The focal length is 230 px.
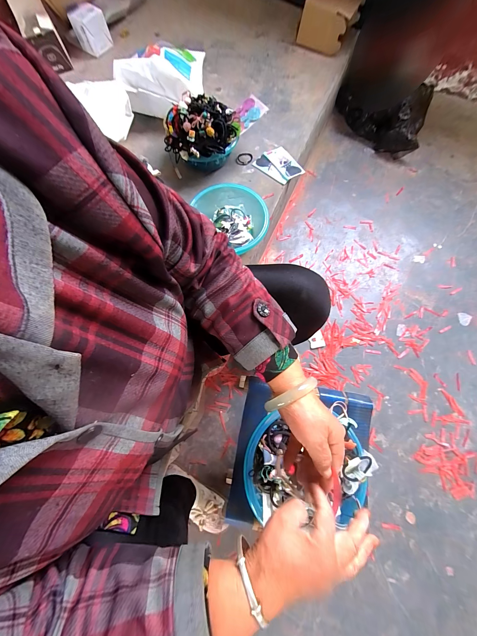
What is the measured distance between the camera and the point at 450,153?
3.354 feet

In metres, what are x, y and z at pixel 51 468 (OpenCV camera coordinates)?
(-0.138, 0.111, 0.170)

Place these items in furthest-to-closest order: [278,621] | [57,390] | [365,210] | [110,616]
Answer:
[365,210] → [278,621] → [110,616] → [57,390]

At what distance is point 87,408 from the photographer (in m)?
0.183

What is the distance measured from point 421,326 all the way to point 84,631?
40.45 inches

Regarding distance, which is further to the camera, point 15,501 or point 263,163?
point 263,163

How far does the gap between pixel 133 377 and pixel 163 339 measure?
4.5 cm

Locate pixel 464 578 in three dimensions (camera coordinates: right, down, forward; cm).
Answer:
(61.7, 71.2, 63.2)

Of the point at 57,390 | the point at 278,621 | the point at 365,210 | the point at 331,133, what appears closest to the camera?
the point at 57,390

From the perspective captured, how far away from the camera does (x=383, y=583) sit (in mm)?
624

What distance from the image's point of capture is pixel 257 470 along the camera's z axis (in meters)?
0.414

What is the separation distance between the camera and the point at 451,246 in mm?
911

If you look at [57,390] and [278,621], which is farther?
[278,621]

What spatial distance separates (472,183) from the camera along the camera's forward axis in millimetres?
978

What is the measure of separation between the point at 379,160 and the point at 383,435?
3.673ft

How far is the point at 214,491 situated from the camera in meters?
0.671

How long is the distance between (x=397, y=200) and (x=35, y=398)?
1.263 meters

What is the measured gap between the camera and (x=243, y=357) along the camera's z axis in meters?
0.304

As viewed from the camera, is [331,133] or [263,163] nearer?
[263,163]

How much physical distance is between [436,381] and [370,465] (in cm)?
55.8

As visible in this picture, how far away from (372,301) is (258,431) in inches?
26.57

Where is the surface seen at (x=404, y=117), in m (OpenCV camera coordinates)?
(0.663, -0.799, 0.922)

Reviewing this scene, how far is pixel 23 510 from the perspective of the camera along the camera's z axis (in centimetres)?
16.4
